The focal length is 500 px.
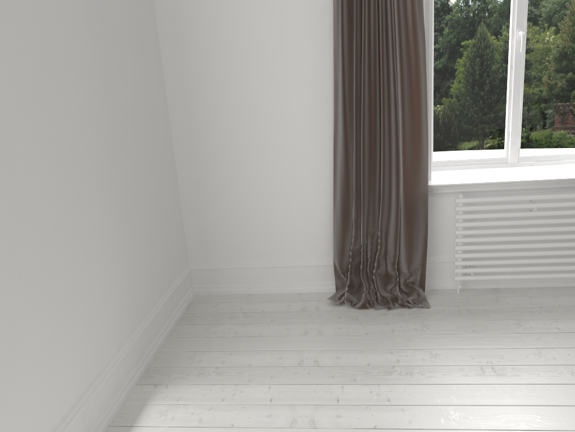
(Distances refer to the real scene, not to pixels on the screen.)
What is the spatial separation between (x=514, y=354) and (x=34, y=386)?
6.65 ft

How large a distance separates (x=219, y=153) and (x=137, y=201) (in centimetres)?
70

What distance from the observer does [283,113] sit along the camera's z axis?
291 centimetres

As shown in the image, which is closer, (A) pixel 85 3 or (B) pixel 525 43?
(A) pixel 85 3

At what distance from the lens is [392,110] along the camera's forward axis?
2.72 m

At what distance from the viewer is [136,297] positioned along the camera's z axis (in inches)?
95.3

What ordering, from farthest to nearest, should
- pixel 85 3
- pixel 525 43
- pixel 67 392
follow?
pixel 525 43
pixel 85 3
pixel 67 392

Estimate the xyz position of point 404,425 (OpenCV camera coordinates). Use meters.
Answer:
(0.45, 0.81, 1.93)

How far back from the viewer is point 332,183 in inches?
118

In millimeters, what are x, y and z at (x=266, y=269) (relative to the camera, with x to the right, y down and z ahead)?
(-135, 343, 3182)

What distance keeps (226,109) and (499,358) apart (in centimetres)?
197

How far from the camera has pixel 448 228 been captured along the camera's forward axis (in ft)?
9.82

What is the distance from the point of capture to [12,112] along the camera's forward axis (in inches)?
61.8

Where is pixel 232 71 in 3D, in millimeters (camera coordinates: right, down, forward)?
(-316, -832, 2875)

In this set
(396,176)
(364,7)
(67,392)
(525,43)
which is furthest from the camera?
(525,43)

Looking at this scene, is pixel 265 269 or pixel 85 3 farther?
pixel 265 269

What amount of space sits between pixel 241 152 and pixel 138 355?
1.29m

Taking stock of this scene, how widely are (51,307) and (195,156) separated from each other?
1.49 m

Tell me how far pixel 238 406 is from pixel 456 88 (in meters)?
2.27

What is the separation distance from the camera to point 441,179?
297cm

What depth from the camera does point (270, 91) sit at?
2884 millimetres

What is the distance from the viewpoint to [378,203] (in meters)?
2.90

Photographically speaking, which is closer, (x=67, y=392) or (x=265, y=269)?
(x=67, y=392)
